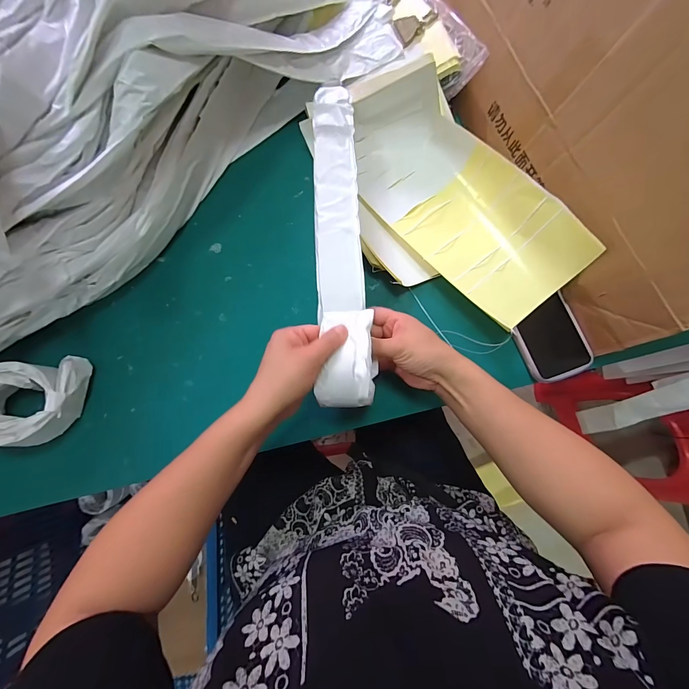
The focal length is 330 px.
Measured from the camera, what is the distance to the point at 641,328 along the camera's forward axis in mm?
360

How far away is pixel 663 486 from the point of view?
0.81 meters

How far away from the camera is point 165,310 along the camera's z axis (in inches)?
16.65

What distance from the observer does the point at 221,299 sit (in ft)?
1.41

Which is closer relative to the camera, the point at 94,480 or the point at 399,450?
the point at 94,480

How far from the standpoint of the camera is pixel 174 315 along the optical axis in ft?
1.39

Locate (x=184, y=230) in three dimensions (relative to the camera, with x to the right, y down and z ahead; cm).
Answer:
(-22.0, -15.7, 45.2)

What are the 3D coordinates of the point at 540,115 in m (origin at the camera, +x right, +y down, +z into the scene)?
(0.239, -0.279, 0.401)

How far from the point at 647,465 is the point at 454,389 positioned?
111.4cm

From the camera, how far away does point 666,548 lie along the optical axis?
0.809 feet

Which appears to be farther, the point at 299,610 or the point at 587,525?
the point at 587,525

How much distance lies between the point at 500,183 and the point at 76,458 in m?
0.62

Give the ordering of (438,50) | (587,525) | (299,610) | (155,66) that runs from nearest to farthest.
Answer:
(299,610)
(587,525)
(155,66)
(438,50)

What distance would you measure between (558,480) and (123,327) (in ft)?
1.68

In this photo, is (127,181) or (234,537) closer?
(127,181)

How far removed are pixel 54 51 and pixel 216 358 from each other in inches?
14.10

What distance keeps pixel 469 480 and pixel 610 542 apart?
0.860 ft

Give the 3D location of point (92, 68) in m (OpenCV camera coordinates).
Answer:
(-0.257, -0.281, 0.336)

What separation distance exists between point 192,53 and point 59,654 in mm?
556

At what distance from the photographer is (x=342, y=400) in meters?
0.33

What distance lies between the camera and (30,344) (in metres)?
0.40

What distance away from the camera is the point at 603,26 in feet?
1.07

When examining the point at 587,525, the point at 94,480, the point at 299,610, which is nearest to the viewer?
the point at 299,610
